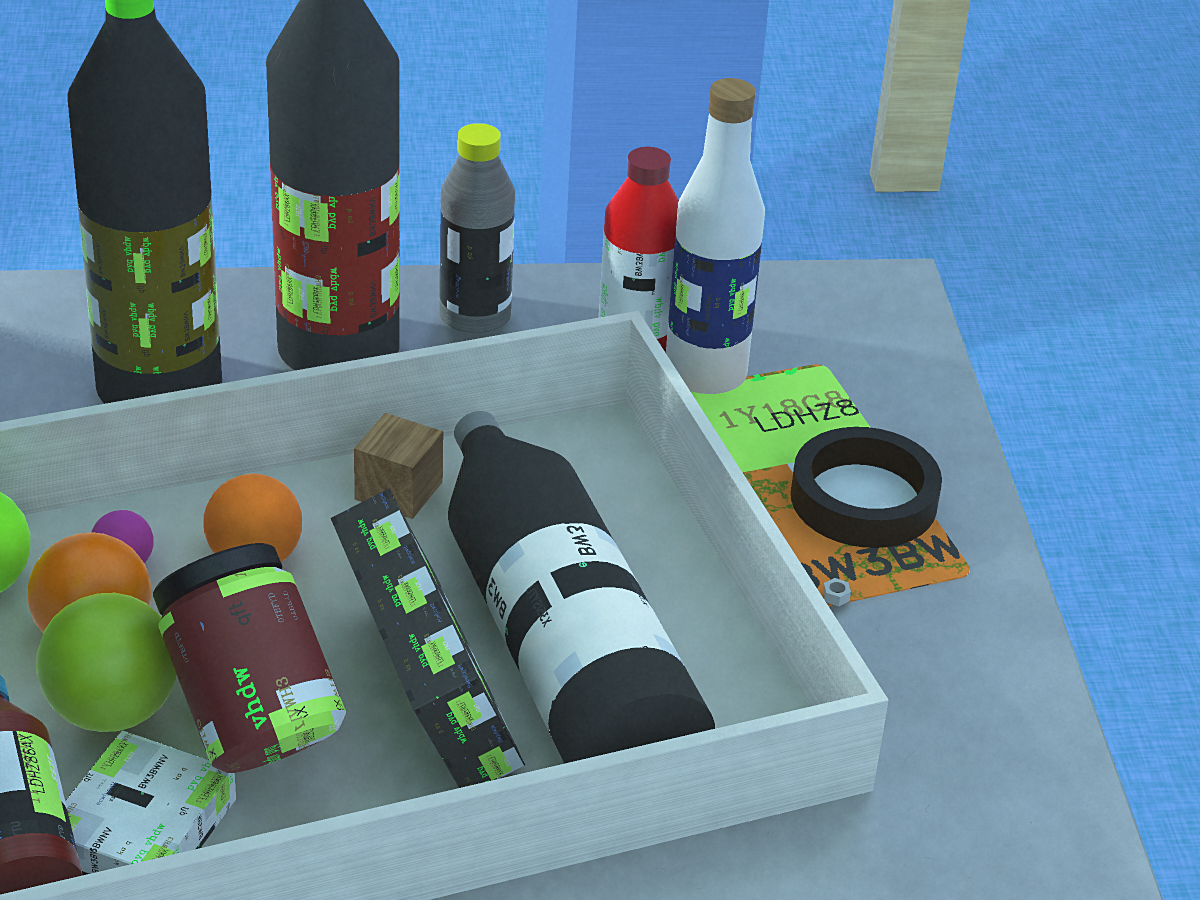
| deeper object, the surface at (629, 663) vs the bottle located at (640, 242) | bottle located at (640, 242) |
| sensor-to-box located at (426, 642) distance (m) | 1.39 |
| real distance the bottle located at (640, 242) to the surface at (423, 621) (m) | 0.41 |
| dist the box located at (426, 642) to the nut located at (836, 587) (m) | 0.31 |
